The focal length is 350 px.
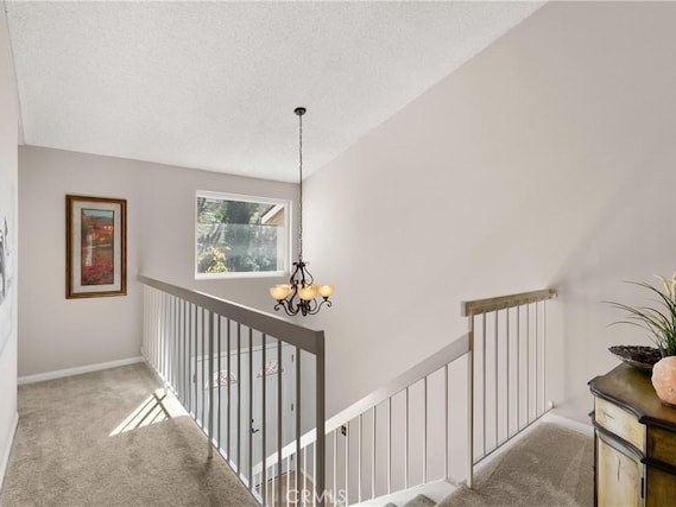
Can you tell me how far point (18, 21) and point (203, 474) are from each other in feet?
9.44

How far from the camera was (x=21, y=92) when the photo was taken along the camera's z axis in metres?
2.67

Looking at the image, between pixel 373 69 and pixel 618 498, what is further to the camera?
pixel 373 69

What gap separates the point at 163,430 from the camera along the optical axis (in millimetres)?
2421

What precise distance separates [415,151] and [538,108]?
118 cm

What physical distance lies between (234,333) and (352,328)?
4.96 feet

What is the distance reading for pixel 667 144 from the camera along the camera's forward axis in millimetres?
2196

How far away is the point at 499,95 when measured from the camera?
3.00m

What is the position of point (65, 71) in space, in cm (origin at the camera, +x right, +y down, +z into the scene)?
(-198, -133, 254)

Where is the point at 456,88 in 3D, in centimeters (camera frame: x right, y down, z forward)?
(110, -153, 330)

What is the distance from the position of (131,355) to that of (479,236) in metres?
3.87

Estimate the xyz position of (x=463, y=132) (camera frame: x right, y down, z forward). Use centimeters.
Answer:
(114, -110, 325)

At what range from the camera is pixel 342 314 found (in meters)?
4.62

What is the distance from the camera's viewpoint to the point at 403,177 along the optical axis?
12.5 feet

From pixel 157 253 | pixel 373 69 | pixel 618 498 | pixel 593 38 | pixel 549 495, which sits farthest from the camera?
pixel 157 253

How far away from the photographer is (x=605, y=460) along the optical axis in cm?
130

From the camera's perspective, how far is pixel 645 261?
2.28 m

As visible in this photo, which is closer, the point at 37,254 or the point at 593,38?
the point at 593,38

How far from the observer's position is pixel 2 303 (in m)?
1.50

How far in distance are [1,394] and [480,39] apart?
4.04 metres

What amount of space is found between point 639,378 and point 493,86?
98.5 inches

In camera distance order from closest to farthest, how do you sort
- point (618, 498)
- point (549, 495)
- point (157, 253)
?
point (618, 498), point (549, 495), point (157, 253)

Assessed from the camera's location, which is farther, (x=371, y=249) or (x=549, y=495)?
(x=371, y=249)
